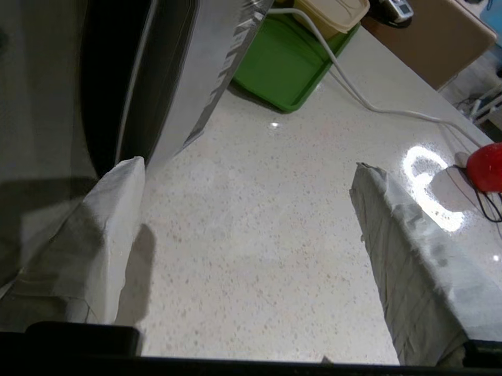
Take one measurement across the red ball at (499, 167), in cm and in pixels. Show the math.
Real size ≈ 7.5 cm
Opposite edges: (499, 142), (499, 191)
Size in pixels = 191 − 142 = 49 px
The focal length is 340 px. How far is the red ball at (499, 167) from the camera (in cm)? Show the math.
Depth = focal length × real size ÷ size in pixels = 340 × 7.5 ÷ 49 = 52.0 cm
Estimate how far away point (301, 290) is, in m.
0.307
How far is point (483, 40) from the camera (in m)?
1.479
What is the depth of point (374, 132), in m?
0.481
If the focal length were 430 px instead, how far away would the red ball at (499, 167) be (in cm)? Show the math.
Depth = focal length × real size ÷ size in pixels = 430 × 7.5 ÷ 49 = 65.8 cm
